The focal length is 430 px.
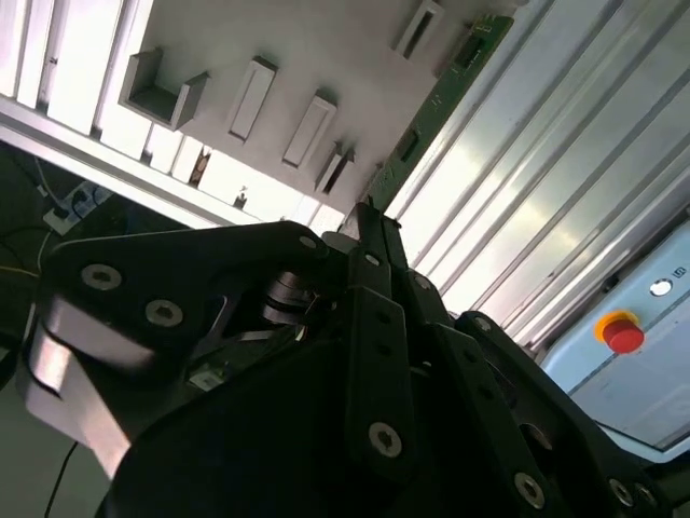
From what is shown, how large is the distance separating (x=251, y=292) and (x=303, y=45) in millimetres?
231

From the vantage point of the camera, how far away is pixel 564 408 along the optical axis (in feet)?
0.32

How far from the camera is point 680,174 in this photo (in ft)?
1.11

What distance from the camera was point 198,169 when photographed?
342 mm

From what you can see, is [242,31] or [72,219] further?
[72,219]

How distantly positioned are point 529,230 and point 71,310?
1.189 ft

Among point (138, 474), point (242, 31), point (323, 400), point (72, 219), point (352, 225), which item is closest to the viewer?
point (138, 474)

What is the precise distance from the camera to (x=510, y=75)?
0.30m

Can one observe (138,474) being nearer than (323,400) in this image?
Yes

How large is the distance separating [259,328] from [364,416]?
49mm

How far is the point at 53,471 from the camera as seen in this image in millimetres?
1424

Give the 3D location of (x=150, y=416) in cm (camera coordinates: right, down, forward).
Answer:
(-3.1, 2.6, 6.9)

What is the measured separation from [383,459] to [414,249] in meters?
0.32

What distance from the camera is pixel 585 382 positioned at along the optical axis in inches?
16.47

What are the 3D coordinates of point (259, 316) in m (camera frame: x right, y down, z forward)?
(-0.022, 0.016, 0.111)

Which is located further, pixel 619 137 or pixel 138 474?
pixel 619 137

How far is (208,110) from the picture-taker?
12.14 inches

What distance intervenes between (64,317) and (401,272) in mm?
95

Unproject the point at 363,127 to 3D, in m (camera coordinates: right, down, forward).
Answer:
(0.015, -0.094, 0.314)

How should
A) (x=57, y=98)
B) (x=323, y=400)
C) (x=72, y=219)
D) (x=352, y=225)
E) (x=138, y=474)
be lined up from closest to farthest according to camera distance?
(x=138, y=474), (x=323, y=400), (x=352, y=225), (x=57, y=98), (x=72, y=219)

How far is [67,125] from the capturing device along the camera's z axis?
32.3 cm

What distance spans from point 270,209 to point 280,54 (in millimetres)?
122

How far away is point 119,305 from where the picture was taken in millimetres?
71
